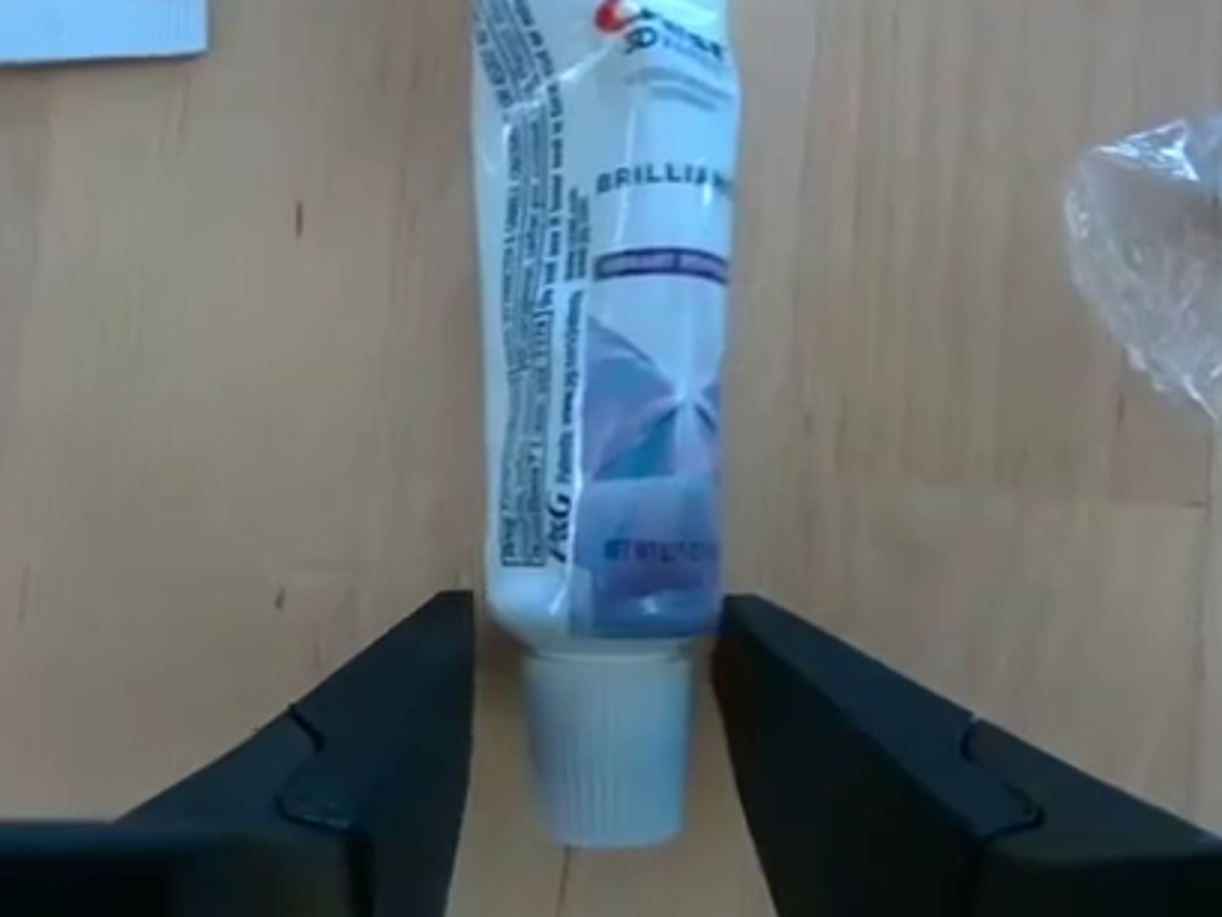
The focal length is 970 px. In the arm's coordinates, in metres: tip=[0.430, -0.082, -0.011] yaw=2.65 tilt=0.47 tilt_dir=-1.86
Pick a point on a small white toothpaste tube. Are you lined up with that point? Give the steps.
Small white toothpaste tube: at (603, 367)
Where the gripper would land: (596, 634)
Gap right in the image ≈ 0.001 m
Gap up in the image ≈ 0.024 m
Image right, in the arm's axes = (cos(yaw), sin(yaw)) = (cos(2.65), sin(2.65)) = (-0.882, 0.472)
Image up, in the arm's axes = (-sin(yaw), cos(yaw)) = (-0.472, -0.882)
Move = gap right × image right + gap up × image up = 0.001 × (-0.882, 0.472) + 0.024 × (-0.472, -0.882) = (-0.012, -0.021) m
Target = tip + move = (0.430, -0.082) + (-0.012, -0.021) = (0.418, -0.103) m
Distance to move = √((-0.012)² + (-0.021)²) = 0.024 m
Lined up (within 0.02 m)? 0.024 ≥ 0.02, so no
